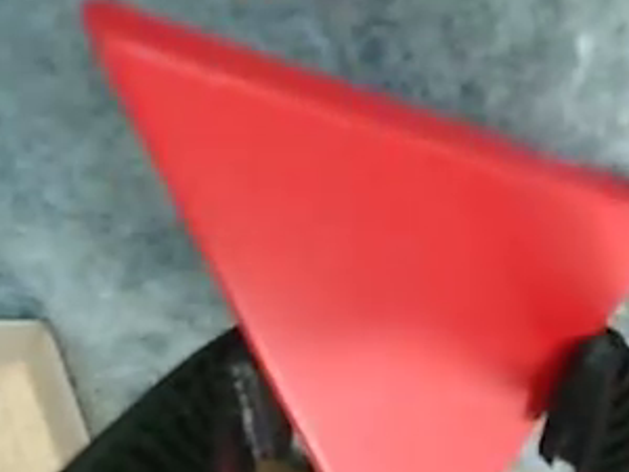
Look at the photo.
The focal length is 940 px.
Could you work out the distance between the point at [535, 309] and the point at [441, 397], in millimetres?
~15 mm.
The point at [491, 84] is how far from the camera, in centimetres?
~10.2 cm.
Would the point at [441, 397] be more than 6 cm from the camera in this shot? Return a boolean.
True
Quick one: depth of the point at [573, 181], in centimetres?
~9.8 cm.
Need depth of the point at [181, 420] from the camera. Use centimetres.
~10.2 cm.
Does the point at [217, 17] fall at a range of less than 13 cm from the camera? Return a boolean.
True
